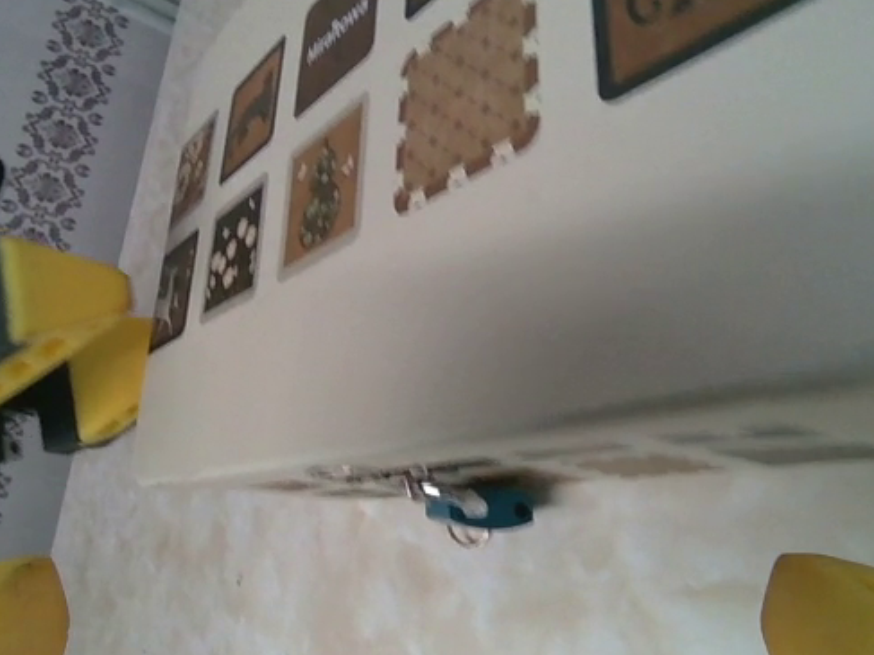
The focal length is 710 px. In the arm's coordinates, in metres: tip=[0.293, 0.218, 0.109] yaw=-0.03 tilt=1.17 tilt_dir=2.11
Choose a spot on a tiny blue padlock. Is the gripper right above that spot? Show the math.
Tiny blue padlock: at (508, 505)
Spot straight below the gripper: (497, 596)
Offset right in the image ≈ -0.063 m
Offset up in the image ≈ 0.030 m
Image right, in the arm's axes = (cos(yaw), sin(yaw)) = (cos(-0.03), sin(-0.03)) = (1.000, -0.030)
Image up, in the arm's axes = (-sin(yaw), cos(yaw)) = (0.030, 1.000)
Move = offset right × image right + offset up × image up = -0.063 × (1.000, -0.030) + 0.030 × (0.030, 1.000) = (-0.062, 0.032) m
Goal = tip + move = (0.293, 0.218) + (-0.062, 0.032) = (0.231, 0.250) m
Length of the move = √((-0.062)² + 0.032²) = 0.070 m
Lined up (within 0.02 m)? 0.070 ≥ 0.02, so no
